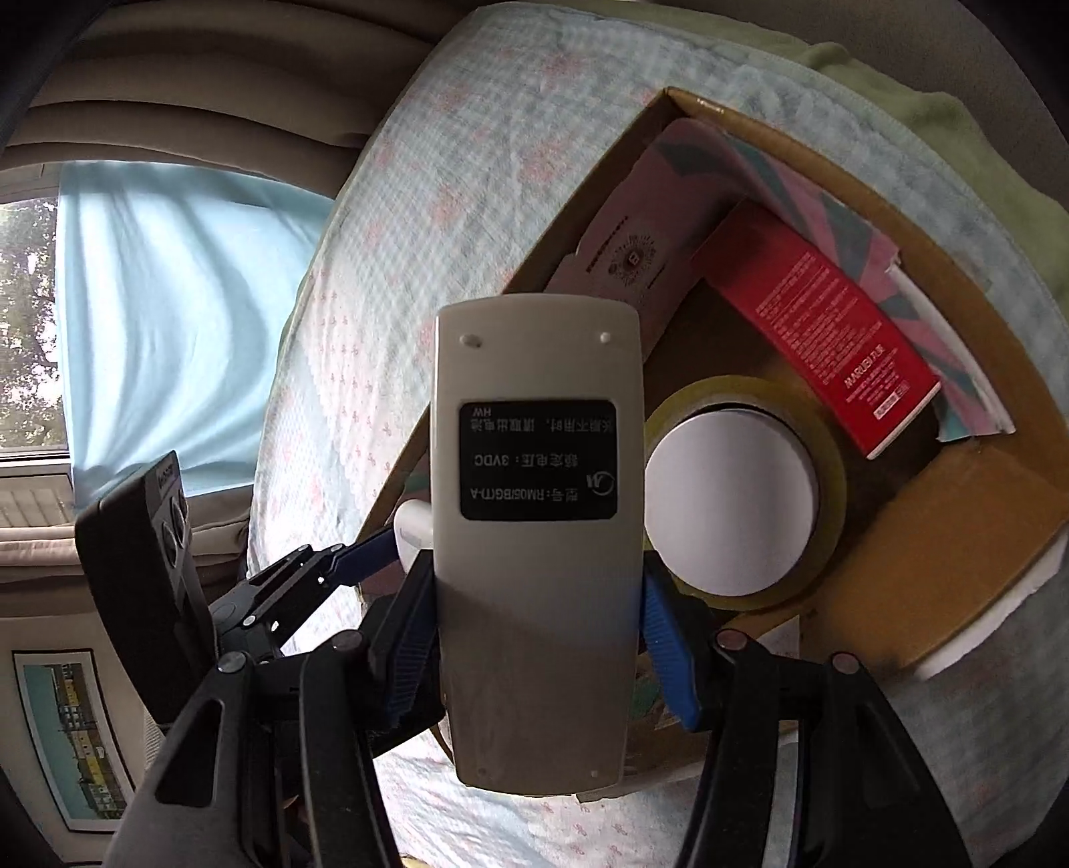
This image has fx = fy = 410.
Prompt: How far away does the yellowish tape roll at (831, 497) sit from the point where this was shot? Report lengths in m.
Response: 0.112m

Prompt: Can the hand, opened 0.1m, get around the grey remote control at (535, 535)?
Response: yes

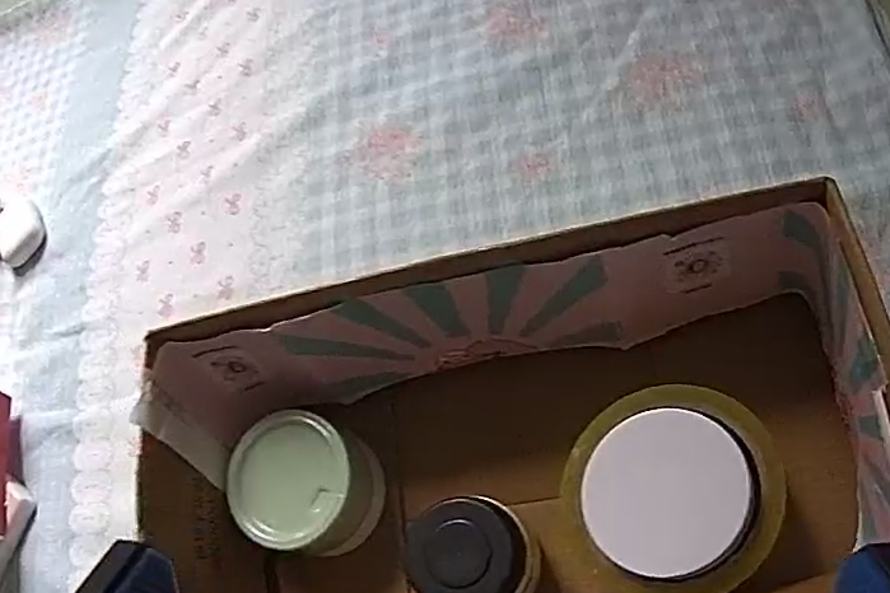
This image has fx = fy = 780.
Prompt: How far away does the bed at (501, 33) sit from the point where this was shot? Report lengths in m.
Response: 0.483m

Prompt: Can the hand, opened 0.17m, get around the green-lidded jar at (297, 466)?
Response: yes

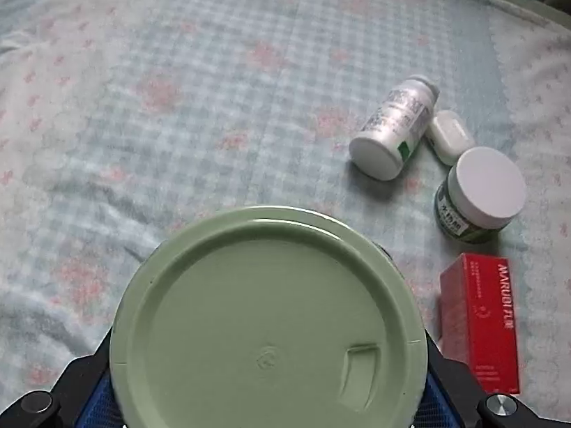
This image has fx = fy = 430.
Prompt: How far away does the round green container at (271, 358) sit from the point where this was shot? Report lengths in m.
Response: 0.085m

